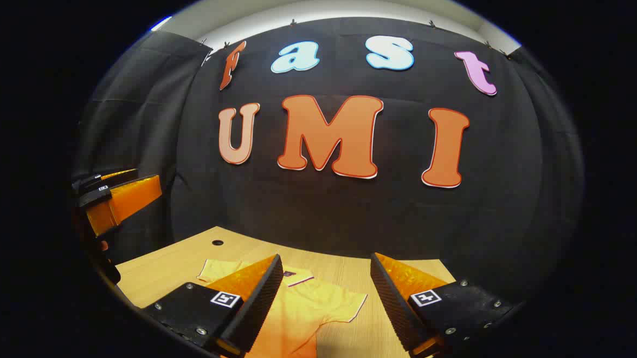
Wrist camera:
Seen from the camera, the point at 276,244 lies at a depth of 0.685 m.
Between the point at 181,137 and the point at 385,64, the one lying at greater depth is the point at 181,137.
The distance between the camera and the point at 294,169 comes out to 0.606 m.
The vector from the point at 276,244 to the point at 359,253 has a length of 0.346 m.
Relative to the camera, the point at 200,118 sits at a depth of 0.687 m.
